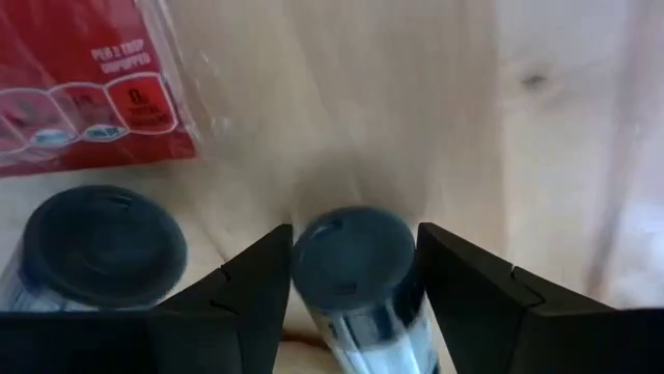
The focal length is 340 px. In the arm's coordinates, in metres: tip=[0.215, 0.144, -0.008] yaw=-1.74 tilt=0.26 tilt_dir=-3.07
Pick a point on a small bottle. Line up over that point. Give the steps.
Small bottle: at (353, 259)
Spot straight below the gripper: (362, 240)
Offset right in the image ≈ -0.004 m
Offset up in the image ≈ 0.008 m (as if seen from straight overhead; perspective puts the point's pixel below the landing spot)
Image right, in the arm's axes = (cos(yaw), sin(yaw)) = (cos(-1.74), sin(-1.74)) = (-0.168, -0.986)
Image up, in the arm's axes = (-sin(yaw), cos(yaw)) = (0.986, -0.168)
Move = offset right × image right + offset up × image up = -0.004 × (-0.168, -0.986) + 0.008 × (0.986, -0.168) = (0.009, 0.003) m
Target = tip + move = (0.215, 0.144) + (0.009, 0.003) = (0.224, 0.147) m
Distance to move = √(0.009² + 0.003²) = 0.009 m
Lined up before moving (within 0.02 m)? 0.009 < 0.02, so yes
